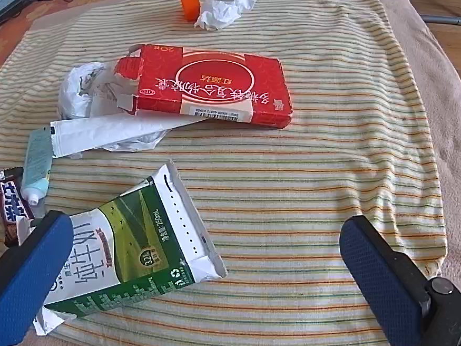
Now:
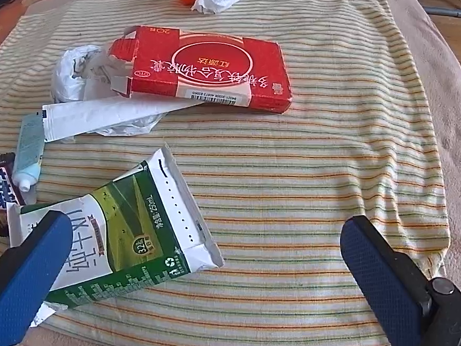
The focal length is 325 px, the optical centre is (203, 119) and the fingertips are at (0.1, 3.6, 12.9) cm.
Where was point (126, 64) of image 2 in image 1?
[131, 82]
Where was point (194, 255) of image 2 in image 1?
[198, 266]
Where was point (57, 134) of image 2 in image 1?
[65, 150]
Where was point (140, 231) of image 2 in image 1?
[147, 243]
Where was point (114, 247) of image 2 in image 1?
[121, 259]
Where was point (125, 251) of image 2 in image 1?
[132, 263]
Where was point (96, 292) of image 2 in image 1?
[104, 302]
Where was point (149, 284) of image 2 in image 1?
[155, 294]
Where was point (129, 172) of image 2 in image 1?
[136, 187]
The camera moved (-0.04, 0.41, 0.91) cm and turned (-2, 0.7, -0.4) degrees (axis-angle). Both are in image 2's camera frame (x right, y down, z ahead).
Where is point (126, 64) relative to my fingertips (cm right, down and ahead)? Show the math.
Match in image 1: (131, 82)
Lens distortion: small
With the camera's turn undone = (131, 82) rotated by (2, -0.7, 0.4) degrees = (127, 70)
Shift in y = 70 − 64 = 6 px, too small to triangulate
Estimated depth ≈ 25.1 cm
Right of the camera ≈ -6.2 cm
Down from the camera ≈ -4.4 cm
Offset = (right, down, depth) − fingertips = (-6.2, -4.4, 25.1) − (0.1, 3.6, 12.9) = (-6.3, -8.0, 12.2) cm
Between the fingers? no
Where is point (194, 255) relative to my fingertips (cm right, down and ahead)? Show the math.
Match in image 1: (198, 266)
Lens distortion: too large to triangulate
Estimated depth ≈ 18.9 cm
Right of the camera ≈ -0.6 cm
Down from the camera ≈ 8.4 cm
Offset = (right, down, depth) − fingertips = (-0.6, 8.4, 18.9) − (0.1, 3.6, 12.9) = (-0.7, 4.8, 6.0) cm
Between the fingers? no
